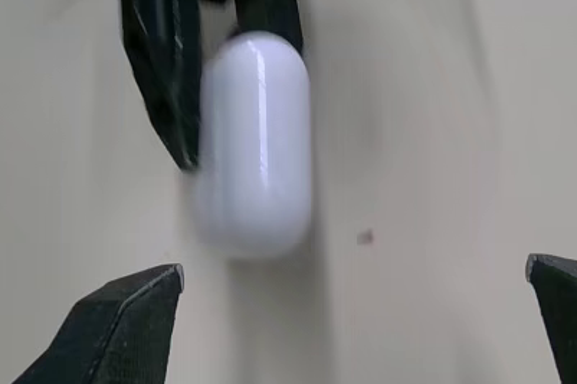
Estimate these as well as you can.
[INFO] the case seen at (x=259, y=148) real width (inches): 1
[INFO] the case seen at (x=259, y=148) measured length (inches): 2
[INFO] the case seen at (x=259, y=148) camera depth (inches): 5
